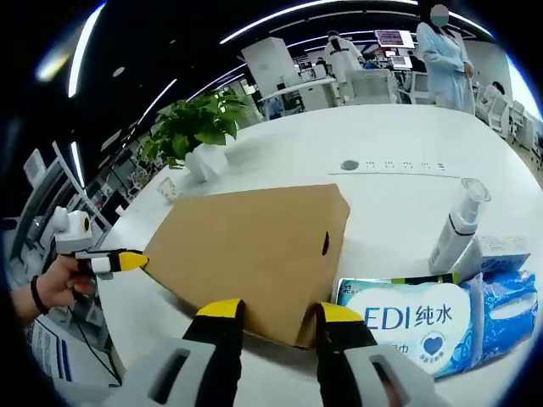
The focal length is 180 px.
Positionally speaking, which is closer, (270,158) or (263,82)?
(270,158)

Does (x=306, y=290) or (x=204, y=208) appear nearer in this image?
(x=306, y=290)

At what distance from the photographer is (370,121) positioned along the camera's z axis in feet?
1.606

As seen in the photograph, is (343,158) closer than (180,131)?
Yes

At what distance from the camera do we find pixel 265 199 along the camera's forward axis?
17.9cm

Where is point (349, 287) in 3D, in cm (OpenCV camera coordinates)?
(6.1, 6.0, 13.9)

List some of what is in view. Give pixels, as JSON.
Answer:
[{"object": "white spray bottle", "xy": [456, 225]}]

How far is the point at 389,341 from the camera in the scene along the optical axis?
85 millimetres

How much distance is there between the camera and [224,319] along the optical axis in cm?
8.6

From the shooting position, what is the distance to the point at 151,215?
24.08 inches

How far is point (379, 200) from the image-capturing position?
258mm

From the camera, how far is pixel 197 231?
0.193 m

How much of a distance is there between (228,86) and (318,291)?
21.347ft

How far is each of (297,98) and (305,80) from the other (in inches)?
38.85

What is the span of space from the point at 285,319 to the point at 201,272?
0.093 metres

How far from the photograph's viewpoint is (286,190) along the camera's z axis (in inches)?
6.95

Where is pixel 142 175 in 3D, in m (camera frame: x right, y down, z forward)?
(-3.867, -1.239, 3.888)

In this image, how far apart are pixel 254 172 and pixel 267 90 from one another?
4.971 metres
